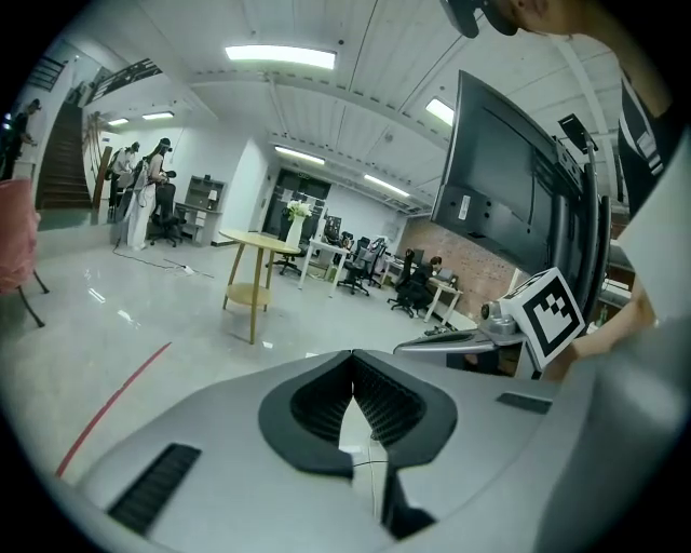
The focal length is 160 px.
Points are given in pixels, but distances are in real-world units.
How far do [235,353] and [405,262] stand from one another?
114.00 inches

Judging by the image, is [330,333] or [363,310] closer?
[330,333]

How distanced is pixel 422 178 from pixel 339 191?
218.3 cm

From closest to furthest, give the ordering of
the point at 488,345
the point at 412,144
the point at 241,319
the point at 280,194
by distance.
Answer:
the point at 488,345 → the point at 241,319 → the point at 412,144 → the point at 280,194

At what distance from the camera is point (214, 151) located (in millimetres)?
2282

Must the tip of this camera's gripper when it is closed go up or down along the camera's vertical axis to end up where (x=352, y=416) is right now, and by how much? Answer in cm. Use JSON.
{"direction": "down", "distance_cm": 75.0}

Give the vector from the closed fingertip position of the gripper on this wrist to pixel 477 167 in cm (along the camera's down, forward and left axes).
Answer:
(-32.0, 19.4, -31.9)

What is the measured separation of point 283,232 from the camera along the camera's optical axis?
9.252 ft

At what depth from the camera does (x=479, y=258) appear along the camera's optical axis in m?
2.67

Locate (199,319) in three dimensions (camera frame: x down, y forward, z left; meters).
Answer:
(0.350, 0.977, 1.140)

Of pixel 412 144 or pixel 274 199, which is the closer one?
pixel 412 144

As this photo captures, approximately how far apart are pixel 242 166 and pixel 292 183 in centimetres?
164.1

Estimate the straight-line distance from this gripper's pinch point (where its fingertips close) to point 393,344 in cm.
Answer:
183.2

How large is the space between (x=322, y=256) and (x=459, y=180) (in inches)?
119.33

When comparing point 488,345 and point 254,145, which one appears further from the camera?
point 254,145

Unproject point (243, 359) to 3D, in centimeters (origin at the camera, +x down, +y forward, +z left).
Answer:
(54.1, 86.2, 65.8)

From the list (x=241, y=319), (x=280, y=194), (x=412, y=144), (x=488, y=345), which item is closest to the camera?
(x=488, y=345)

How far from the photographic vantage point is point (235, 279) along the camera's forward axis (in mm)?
1845

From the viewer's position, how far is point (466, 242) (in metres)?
3.07

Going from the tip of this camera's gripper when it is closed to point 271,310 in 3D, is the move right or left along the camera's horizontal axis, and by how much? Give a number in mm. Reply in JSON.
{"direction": "left", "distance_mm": 777}

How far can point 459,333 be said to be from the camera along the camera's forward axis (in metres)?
0.18

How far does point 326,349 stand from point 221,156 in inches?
155.30

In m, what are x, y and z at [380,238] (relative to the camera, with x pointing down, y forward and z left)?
(-0.699, 3.138, -0.644)

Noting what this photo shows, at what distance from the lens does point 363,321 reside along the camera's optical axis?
204.6 centimetres

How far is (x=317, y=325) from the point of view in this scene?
1593 millimetres

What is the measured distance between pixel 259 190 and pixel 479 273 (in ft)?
17.98

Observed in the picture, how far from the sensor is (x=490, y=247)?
1.110 ft
